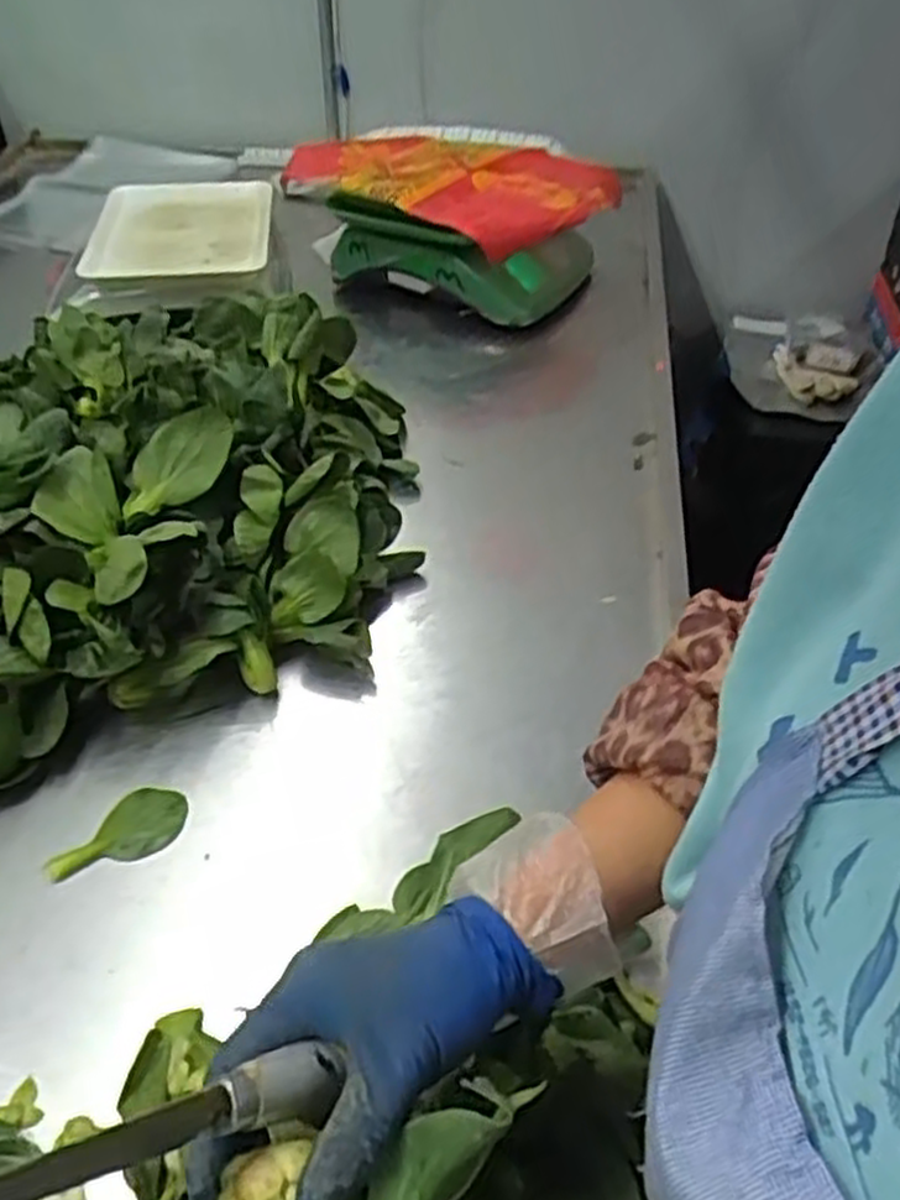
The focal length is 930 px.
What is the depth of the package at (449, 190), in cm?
120.2
